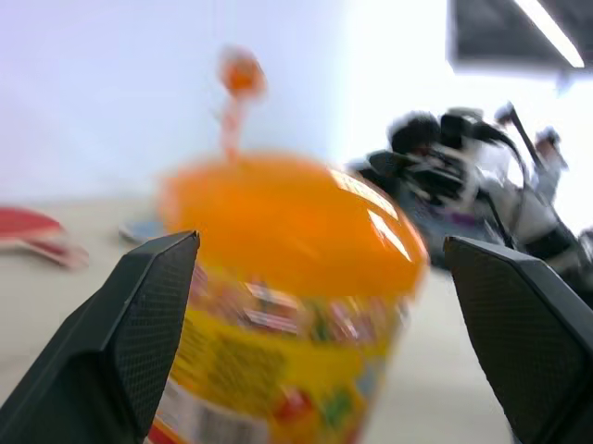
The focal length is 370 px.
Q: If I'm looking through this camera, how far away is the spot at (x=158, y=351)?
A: 73 mm
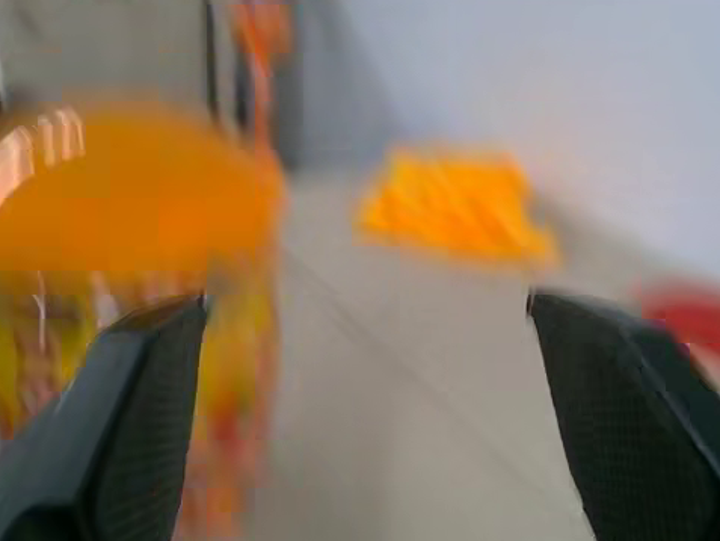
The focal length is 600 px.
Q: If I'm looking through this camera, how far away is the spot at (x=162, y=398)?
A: 77 mm
